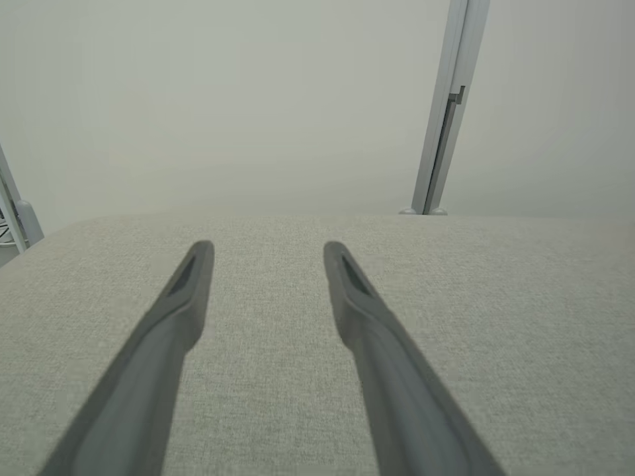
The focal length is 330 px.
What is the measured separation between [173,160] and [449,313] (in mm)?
644

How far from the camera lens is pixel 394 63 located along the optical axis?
0.616 m

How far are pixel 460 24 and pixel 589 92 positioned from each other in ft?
0.977

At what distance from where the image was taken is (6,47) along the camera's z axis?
22.09 inches

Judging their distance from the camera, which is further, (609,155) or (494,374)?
(609,155)

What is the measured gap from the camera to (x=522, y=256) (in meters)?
0.365

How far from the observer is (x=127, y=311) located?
26.7cm

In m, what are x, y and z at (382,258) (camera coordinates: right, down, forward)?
(0.068, 0.021, 0.352)

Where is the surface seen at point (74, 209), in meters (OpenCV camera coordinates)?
(-0.617, -0.071, 0.753)

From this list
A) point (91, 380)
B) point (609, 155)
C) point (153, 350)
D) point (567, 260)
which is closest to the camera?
point (153, 350)

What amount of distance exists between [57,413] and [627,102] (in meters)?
0.989

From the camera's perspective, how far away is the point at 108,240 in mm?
380

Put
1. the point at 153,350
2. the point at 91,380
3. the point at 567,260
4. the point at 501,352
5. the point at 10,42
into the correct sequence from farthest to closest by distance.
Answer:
the point at 10,42
the point at 567,260
the point at 501,352
the point at 91,380
the point at 153,350

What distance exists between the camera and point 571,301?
303mm

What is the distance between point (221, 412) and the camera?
0.200 m

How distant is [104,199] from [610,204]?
118.5cm

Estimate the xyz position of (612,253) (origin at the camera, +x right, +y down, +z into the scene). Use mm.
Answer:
(322, 17, 383)

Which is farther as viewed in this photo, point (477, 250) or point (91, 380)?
point (477, 250)

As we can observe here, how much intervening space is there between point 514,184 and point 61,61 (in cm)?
99.4

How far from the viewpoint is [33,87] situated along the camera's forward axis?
60.2 cm

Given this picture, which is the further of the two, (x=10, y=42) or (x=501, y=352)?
(x=10, y=42)

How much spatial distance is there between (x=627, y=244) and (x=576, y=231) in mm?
51

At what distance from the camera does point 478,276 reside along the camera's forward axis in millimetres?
327
